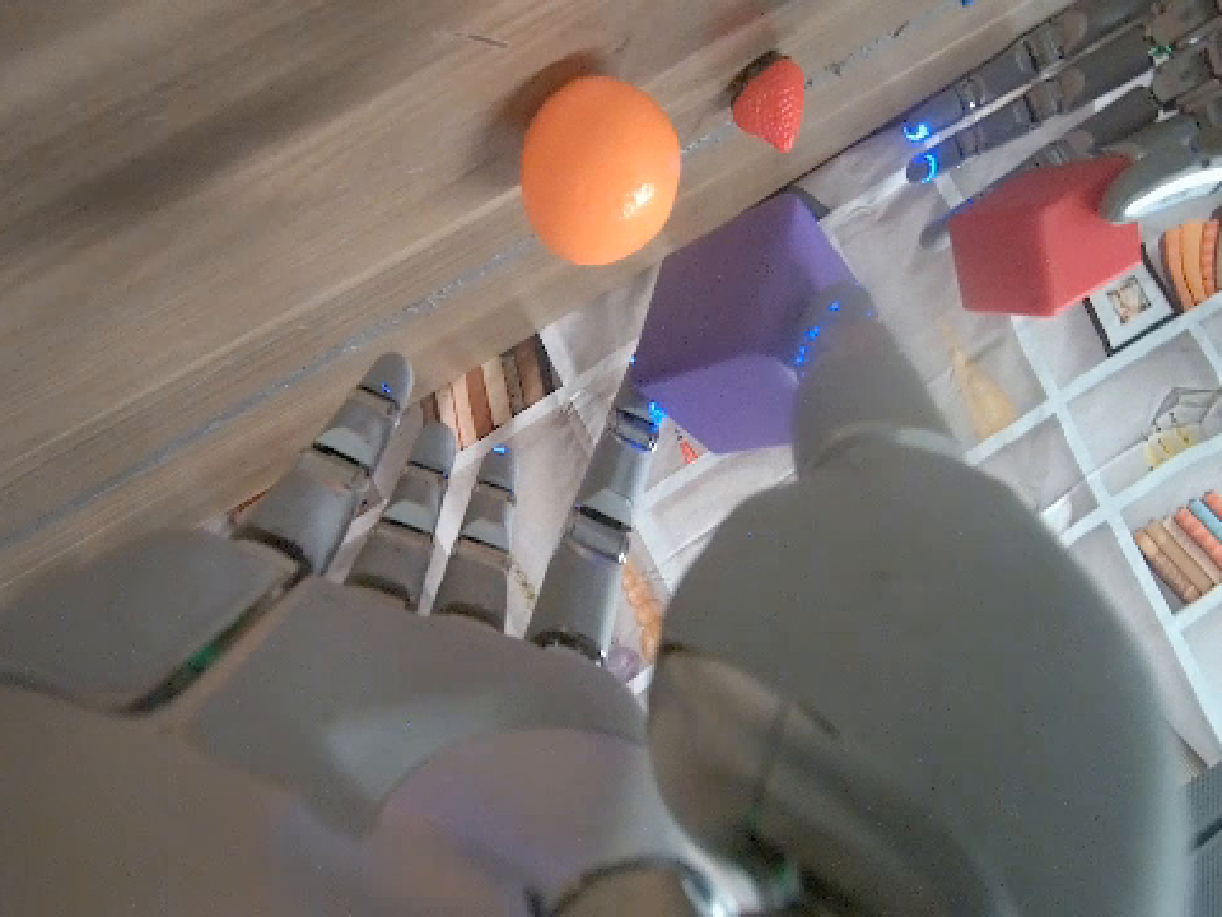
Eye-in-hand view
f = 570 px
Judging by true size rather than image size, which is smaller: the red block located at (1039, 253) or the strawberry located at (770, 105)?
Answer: the strawberry
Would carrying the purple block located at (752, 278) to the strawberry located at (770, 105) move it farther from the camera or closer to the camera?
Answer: farther
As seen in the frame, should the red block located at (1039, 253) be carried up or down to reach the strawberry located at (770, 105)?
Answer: up
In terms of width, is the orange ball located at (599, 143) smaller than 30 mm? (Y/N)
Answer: N
